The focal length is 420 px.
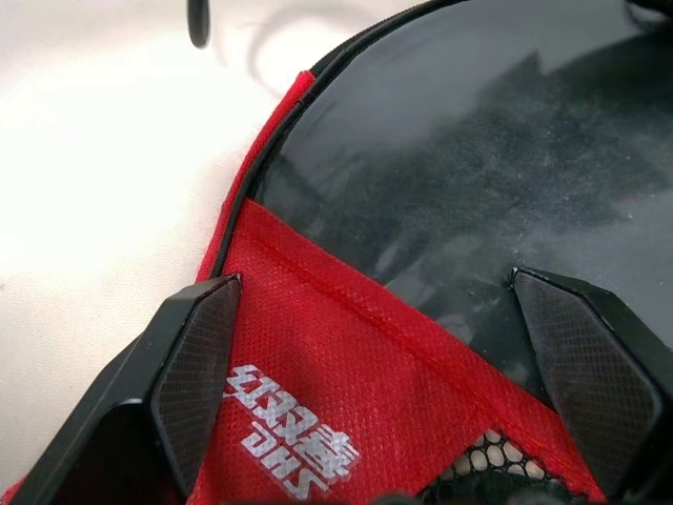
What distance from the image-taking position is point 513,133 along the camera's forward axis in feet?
0.39

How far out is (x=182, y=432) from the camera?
2.63 inches

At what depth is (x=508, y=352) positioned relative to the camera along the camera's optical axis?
0.10 metres

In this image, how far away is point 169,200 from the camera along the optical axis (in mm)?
128

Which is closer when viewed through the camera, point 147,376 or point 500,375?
point 147,376

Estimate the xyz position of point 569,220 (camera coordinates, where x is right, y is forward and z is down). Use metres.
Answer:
(0.063, 0.108, -0.008)

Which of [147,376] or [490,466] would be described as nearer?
[147,376]

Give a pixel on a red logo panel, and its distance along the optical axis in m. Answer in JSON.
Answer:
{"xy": [347, 389], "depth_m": 0.093}

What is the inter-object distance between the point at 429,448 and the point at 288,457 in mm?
30

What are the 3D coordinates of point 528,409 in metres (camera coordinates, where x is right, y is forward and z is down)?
(0.042, 0.088, 0.034)

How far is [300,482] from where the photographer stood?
85mm

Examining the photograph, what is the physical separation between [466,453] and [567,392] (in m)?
0.02

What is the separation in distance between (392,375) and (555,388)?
0.03 meters

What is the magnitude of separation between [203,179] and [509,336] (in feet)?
0.32

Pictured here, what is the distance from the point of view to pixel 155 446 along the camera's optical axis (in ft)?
0.20

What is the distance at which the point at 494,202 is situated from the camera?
112mm

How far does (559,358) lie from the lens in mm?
79

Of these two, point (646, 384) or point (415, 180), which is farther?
point (415, 180)
